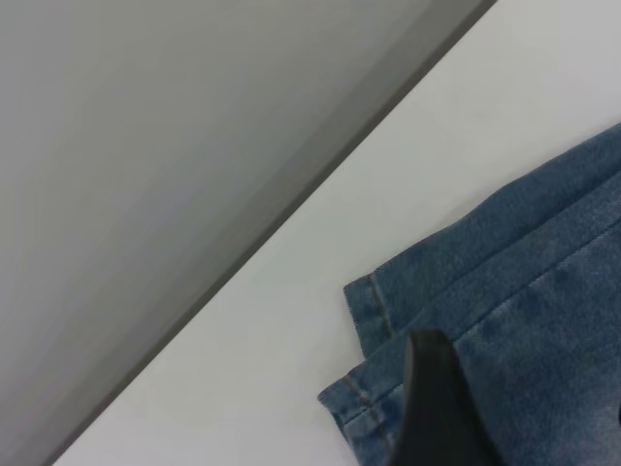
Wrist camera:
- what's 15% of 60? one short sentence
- 15% of 60 is 9.
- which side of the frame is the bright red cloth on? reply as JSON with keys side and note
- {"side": "right", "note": "the cloth is dark blue, not bright red"}
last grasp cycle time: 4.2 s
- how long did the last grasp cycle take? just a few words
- 4.2 s
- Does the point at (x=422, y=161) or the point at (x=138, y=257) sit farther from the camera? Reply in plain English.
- The point at (x=138, y=257) sits farther back.
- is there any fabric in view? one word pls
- Yes
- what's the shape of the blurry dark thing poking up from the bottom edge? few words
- tapered, with a blunt tip
